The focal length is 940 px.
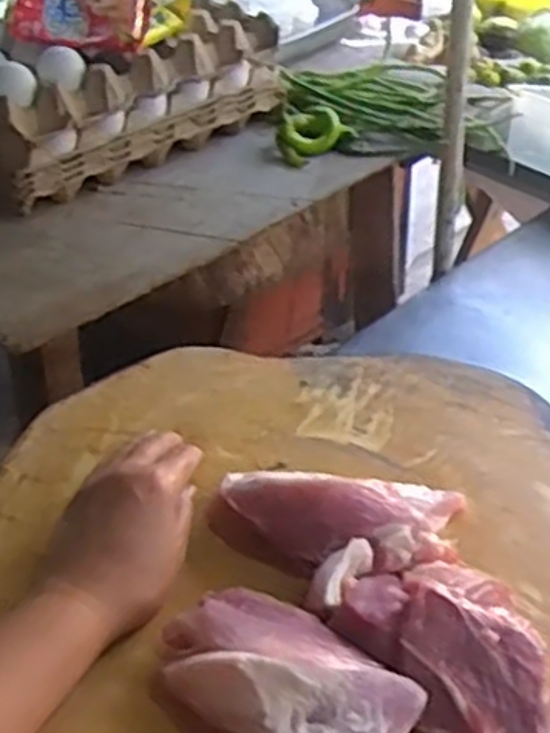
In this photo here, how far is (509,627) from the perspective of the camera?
512 millimetres

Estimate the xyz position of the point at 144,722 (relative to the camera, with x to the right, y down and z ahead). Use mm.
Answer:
(-68, 185, 523)

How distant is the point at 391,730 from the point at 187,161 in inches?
22.28

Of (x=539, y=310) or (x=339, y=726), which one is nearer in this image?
(x=339, y=726)

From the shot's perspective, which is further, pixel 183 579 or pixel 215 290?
pixel 215 290

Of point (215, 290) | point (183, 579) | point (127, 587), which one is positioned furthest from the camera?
point (215, 290)

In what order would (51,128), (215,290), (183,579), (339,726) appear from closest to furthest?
(339,726) < (183,579) < (51,128) < (215,290)

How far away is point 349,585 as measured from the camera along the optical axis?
54.0cm

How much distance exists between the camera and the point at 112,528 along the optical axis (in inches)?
21.77

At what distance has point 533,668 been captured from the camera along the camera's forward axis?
1.650ft

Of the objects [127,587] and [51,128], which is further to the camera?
[51,128]

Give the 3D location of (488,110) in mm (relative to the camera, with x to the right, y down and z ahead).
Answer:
(226, -271, 972)

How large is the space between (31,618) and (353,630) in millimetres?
172

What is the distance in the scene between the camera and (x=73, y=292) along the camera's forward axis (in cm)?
71.5

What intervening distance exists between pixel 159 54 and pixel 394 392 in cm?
38.0

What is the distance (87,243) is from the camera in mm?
783

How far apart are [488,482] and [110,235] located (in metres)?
0.371

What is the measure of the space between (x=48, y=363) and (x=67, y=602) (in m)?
0.431

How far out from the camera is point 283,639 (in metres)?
0.505

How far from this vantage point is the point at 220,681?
1.636ft

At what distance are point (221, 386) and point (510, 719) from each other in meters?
0.319

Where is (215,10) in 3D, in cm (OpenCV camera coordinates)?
(-6.0, -36.0, 92.0)

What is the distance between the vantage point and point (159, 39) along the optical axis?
0.839 m
